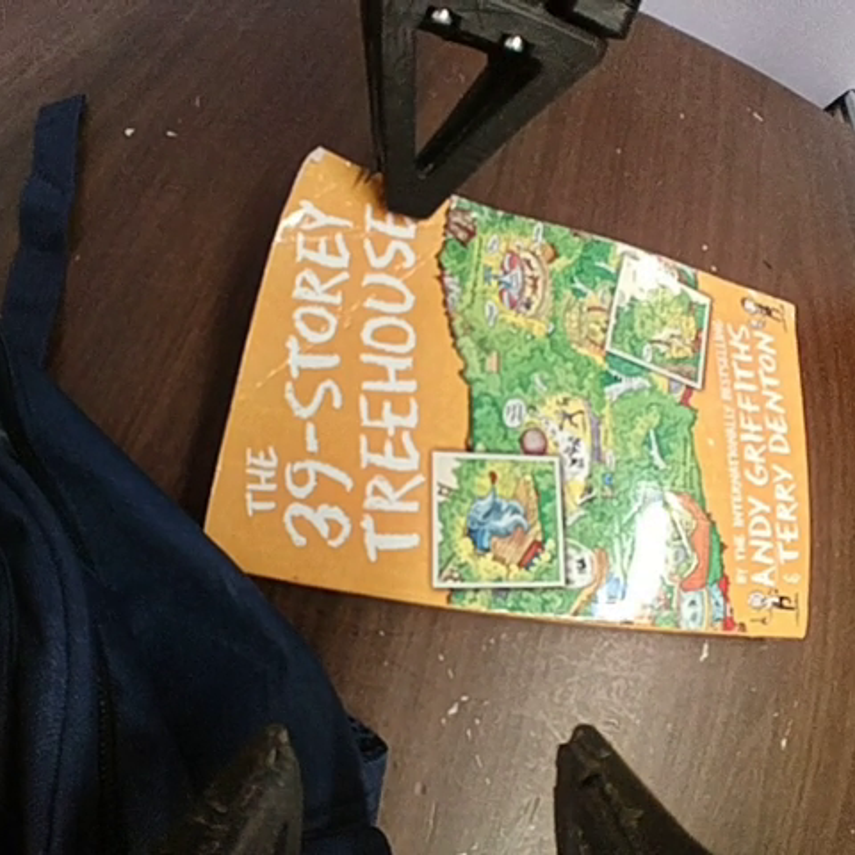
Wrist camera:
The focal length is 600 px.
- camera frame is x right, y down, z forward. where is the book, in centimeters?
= (2.5, -0.9, 17.6)
